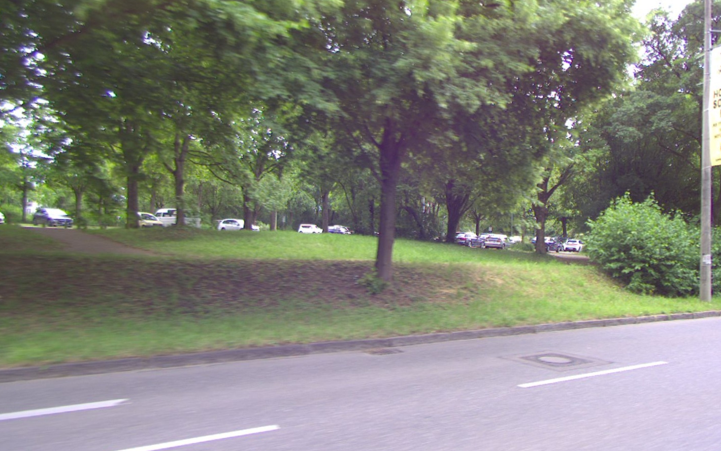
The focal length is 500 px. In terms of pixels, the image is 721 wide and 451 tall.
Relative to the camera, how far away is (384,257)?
1278 centimetres

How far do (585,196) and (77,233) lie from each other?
2673 centimetres

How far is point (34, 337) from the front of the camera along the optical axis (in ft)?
23.9

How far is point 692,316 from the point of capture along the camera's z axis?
1234 centimetres

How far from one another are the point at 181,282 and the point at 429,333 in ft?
18.6

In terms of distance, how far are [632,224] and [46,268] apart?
1718cm

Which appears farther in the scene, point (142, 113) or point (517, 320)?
point (142, 113)

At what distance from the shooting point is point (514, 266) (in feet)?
53.9

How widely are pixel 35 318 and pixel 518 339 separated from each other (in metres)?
8.10

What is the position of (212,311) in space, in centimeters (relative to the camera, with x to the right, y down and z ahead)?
(-289, 163, 988)

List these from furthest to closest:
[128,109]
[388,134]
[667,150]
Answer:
[667,150], [388,134], [128,109]

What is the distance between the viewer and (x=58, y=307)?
9014 mm

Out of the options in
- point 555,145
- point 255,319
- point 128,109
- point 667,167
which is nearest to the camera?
point 255,319

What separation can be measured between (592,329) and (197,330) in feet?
24.4

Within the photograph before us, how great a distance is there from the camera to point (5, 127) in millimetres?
8607

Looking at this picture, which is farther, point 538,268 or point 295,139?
point 538,268

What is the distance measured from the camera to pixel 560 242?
61.6m

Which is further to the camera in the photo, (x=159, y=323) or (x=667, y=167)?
(x=667, y=167)

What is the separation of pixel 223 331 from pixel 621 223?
49.6 feet

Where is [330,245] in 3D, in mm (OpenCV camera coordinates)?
(-1249, 817, 21478)

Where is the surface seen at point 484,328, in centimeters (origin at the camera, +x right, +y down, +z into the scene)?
(247, 197, 972)

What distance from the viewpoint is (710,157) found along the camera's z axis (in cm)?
1514

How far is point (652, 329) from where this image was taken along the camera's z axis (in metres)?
10.1
